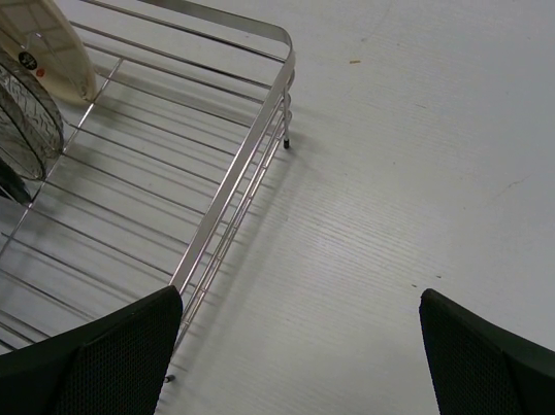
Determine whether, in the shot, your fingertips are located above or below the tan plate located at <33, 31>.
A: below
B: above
A
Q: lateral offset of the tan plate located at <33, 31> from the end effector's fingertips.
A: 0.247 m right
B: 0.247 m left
B
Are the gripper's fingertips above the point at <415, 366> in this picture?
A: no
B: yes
B
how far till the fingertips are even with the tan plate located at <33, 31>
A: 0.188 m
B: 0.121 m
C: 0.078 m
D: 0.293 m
D
